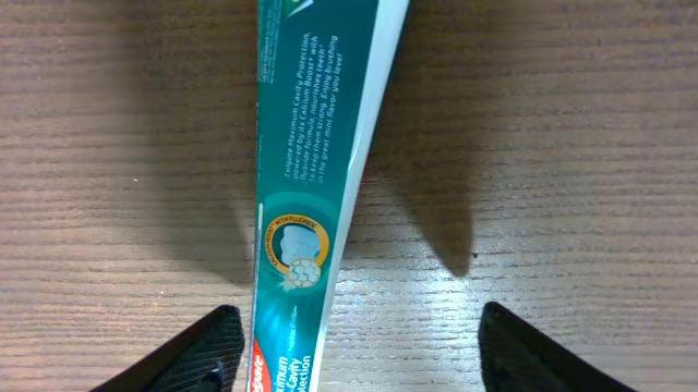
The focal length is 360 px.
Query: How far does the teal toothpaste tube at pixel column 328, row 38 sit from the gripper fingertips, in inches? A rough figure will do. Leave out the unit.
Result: 3
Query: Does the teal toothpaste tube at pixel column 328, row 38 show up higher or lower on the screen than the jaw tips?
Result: higher
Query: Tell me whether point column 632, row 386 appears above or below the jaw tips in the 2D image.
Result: below
